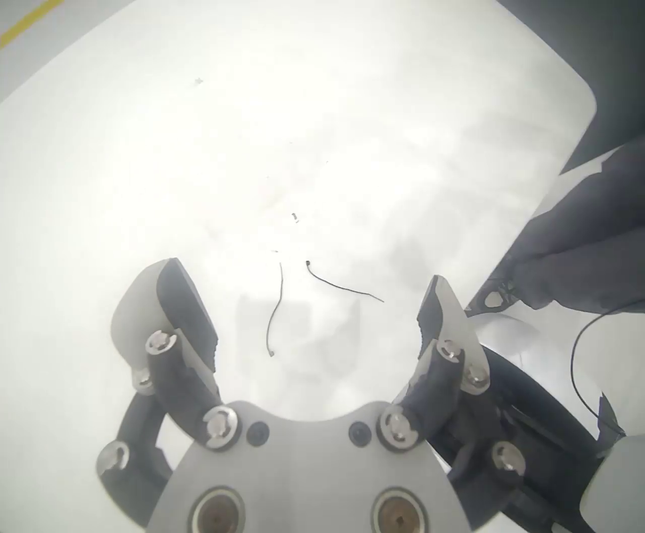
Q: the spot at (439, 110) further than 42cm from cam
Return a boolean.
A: false
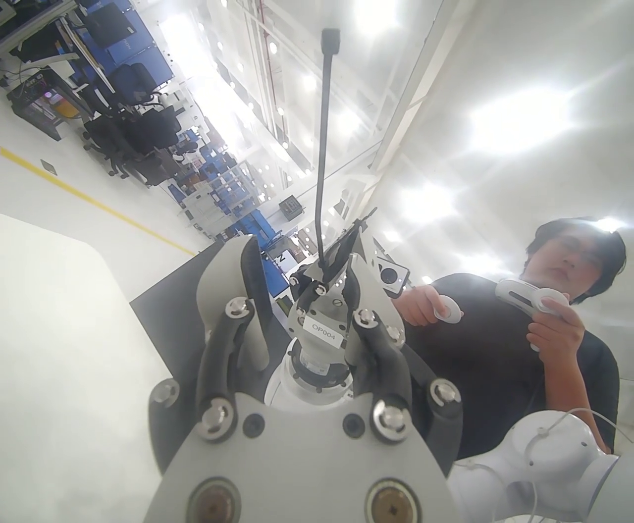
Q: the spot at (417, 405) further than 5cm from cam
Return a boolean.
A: true
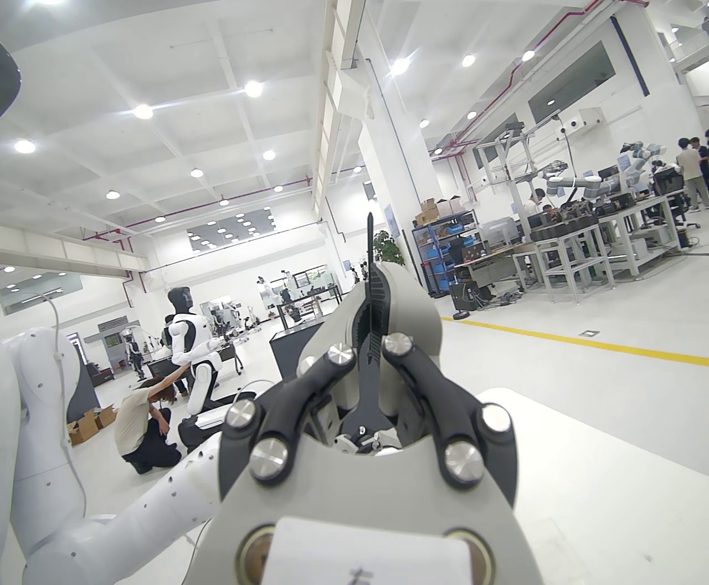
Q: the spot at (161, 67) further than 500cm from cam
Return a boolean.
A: false
